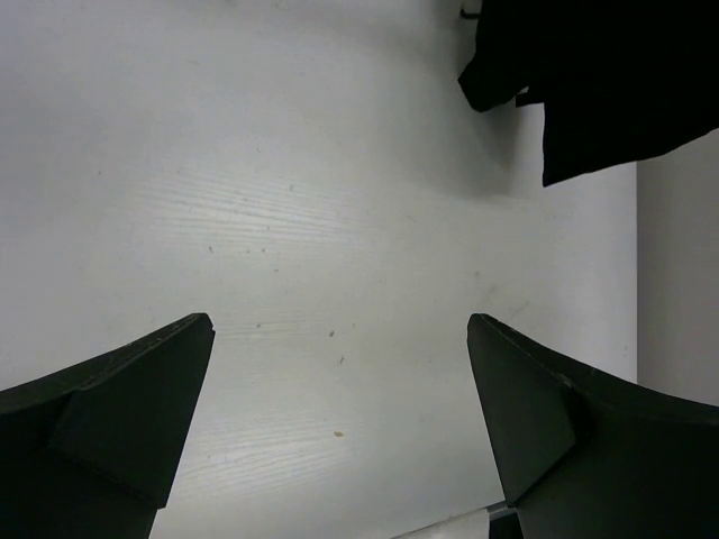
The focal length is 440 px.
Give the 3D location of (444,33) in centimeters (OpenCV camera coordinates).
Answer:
(9.2, -27.4, 49.2)

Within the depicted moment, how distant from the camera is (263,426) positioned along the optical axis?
14.38 inches

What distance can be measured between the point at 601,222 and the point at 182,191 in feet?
1.947

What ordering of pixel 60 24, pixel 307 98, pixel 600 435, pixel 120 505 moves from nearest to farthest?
pixel 600 435 → pixel 120 505 → pixel 60 24 → pixel 307 98

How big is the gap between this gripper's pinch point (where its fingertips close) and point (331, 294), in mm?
256

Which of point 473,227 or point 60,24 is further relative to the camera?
point 473,227

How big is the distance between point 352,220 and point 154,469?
1.084 feet

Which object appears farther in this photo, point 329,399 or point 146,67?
point 329,399

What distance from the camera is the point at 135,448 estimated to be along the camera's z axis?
0.321 ft

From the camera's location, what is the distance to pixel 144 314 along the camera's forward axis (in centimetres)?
32.0

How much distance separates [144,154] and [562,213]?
1.702 feet

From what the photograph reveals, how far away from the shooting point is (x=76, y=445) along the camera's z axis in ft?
0.255

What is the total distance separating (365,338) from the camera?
1.388 feet

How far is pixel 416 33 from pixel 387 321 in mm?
310

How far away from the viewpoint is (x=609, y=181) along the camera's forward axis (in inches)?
26.52

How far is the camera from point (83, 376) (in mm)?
89

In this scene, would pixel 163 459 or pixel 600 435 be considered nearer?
pixel 600 435

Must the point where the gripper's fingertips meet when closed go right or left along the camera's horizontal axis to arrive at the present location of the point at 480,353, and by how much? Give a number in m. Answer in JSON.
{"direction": "right", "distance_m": 0.042}

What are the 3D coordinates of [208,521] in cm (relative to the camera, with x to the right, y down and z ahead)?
(-12.0, 19.1, 33.9)

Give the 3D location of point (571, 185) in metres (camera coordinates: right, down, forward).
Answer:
(0.295, -0.127, 0.617)

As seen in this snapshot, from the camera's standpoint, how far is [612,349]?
0.664 meters

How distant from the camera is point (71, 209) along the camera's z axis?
0.297 m

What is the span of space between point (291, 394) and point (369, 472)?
0.117 m

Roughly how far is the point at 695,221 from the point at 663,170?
0.337ft

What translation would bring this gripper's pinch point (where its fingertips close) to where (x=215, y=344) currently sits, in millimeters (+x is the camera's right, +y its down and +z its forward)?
(-111, 38, 197)

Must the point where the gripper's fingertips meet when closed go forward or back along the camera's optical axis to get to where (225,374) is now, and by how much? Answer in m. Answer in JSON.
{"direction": "forward", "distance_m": 0.201}

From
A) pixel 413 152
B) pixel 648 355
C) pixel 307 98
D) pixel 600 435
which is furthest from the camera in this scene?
pixel 648 355
